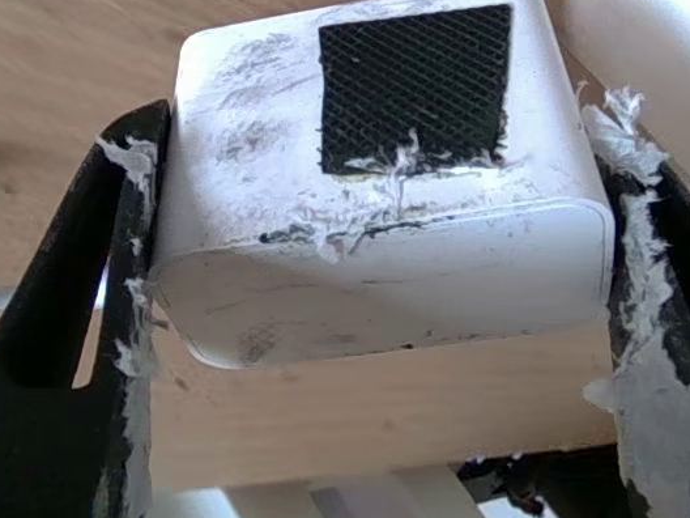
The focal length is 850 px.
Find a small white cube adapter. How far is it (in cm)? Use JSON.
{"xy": [387, 212], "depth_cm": 10.7}
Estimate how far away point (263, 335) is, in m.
0.121
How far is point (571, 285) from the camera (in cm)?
11.3
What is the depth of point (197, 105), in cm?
12.4
